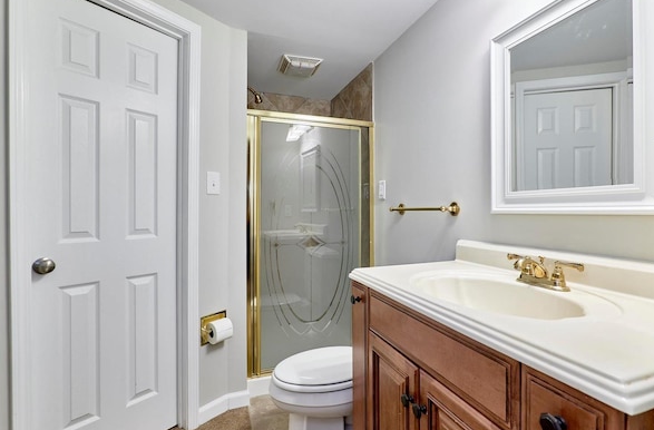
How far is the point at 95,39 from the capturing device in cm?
134

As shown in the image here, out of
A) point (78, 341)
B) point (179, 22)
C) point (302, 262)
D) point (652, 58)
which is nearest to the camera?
point (652, 58)

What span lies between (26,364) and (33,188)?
2.06ft

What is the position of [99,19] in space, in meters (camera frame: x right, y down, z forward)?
(-0.95, -0.82, 1.35)

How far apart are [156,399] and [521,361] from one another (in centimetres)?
163

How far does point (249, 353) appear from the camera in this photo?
1.94 meters

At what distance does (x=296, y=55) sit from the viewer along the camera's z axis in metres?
2.12

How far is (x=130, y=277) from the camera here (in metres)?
1.45

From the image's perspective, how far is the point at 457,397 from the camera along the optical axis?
70cm

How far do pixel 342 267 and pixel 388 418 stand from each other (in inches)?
50.9

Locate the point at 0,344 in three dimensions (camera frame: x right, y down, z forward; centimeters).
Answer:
(-110, 44, 107)

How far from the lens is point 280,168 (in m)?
2.03

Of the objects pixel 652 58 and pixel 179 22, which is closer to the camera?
pixel 652 58

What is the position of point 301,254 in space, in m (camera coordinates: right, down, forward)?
(-0.17, 0.26, 2.11)

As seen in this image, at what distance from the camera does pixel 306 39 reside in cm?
194

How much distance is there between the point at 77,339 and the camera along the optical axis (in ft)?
4.25

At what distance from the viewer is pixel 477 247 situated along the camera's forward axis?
1.30 metres

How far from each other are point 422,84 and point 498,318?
1.40 metres

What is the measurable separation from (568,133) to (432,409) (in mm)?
913

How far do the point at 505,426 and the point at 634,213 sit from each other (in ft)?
2.19

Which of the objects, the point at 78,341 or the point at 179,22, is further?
the point at 179,22

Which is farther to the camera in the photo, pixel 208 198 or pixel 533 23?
pixel 208 198

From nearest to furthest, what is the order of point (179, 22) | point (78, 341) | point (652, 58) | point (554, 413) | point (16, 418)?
point (554, 413), point (652, 58), point (16, 418), point (78, 341), point (179, 22)
